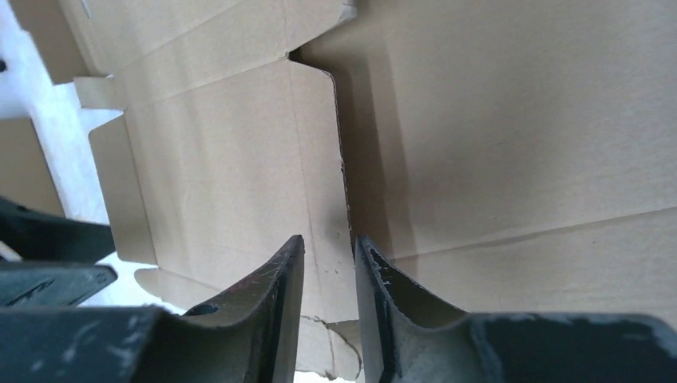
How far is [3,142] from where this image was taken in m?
0.426

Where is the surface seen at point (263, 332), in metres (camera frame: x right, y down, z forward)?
(-0.015, 0.027, 0.068)

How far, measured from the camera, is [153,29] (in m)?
0.218

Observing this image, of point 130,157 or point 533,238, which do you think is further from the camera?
point 130,157

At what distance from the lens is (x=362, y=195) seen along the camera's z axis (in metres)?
0.162

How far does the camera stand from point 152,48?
0.225 metres

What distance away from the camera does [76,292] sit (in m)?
0.234

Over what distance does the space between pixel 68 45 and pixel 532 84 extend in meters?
0.342

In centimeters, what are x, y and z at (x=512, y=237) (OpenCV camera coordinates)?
(6.4, 1.6, 12.5)

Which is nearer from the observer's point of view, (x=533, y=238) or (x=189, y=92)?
(x=533, y=238)

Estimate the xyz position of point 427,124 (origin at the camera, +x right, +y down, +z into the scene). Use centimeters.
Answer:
(3.4, -2.7, 13.3)

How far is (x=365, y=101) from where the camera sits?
148 mm

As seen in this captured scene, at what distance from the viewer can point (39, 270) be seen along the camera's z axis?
22.0 cm

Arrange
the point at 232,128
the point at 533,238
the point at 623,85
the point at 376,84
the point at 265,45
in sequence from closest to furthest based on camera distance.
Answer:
the point at 623,85 < the point at 533,238 < the point at 376,84 < the point at 265,45 < the point at 232,128

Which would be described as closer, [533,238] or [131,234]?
[533,238]

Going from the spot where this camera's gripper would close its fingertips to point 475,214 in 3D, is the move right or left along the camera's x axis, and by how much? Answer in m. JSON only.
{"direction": "right", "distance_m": 0.056}

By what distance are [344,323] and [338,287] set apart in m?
0.022

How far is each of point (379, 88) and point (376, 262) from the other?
0.243 ft

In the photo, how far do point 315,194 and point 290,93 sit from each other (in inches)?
1.96

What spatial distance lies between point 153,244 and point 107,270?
6.7 centimetres

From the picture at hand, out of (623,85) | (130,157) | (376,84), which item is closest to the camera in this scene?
(623,85)

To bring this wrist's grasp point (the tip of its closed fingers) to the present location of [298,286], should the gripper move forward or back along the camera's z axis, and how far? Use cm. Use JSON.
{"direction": "back", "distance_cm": 2.4}

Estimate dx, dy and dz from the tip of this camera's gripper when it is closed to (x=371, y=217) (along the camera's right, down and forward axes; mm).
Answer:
(19, -9, 13)

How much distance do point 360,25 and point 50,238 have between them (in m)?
0.283

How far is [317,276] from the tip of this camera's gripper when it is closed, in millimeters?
42

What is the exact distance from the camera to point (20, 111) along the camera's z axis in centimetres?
46.5

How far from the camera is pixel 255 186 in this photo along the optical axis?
198mm
